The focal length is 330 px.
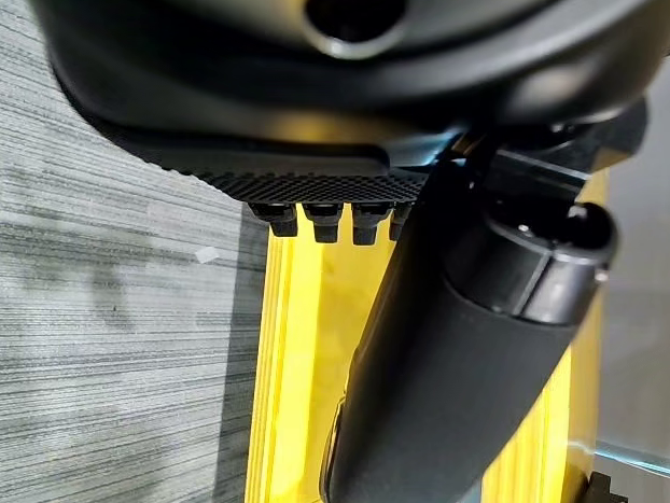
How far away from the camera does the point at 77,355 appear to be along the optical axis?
1.675 feet

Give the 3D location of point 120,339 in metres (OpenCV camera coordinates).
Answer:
(-0.355, 0.147, 0.549)

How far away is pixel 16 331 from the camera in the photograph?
1.527 feet

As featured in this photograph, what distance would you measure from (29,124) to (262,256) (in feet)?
1.383

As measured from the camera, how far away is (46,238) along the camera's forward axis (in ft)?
1.616

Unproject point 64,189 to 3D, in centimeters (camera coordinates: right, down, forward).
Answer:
(-40.6, -9.3, 51.0)

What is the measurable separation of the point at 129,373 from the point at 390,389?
629mm

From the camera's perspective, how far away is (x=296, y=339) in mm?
544

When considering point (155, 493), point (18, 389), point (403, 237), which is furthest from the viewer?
point (155, 493)

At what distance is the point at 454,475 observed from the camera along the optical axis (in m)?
0.079

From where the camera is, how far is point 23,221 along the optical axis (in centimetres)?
47.5

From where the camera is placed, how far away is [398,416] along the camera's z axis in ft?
0.232

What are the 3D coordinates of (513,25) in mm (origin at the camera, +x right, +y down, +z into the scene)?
(22, -27, 39)

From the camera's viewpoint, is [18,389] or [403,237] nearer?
[403,237]

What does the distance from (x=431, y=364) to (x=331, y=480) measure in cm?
6.7

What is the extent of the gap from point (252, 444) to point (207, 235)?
389 millimetres

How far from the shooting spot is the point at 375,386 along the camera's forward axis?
0.071 meters

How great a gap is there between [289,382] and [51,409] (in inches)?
13.74

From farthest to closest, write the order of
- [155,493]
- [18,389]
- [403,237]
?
[155,493]
[18,389]
[403,237]

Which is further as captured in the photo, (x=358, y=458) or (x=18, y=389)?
(x=18, y=389)

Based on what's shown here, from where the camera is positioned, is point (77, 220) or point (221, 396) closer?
point (77, 220)

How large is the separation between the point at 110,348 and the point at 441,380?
62.7 cm

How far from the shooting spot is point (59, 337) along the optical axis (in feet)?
1.632
